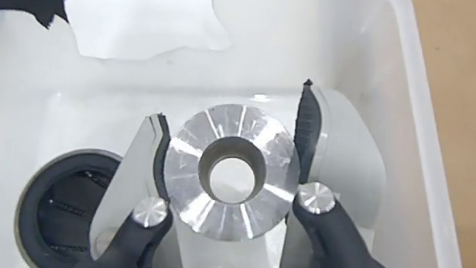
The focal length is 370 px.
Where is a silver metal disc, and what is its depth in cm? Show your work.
Position in the image: (230, 130)
Edge pixels: (231, 104), (231, 240)
Apparent span = 240 - 104 = 136 px
Physical span ≈ 4.1 cm
Distance from the camera = focal length × physical span / apparent span = 370 × 4.1 / 136 = 11.2 cm
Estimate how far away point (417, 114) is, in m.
0.134
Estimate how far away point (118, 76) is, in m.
0.225
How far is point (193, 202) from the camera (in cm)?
10.6
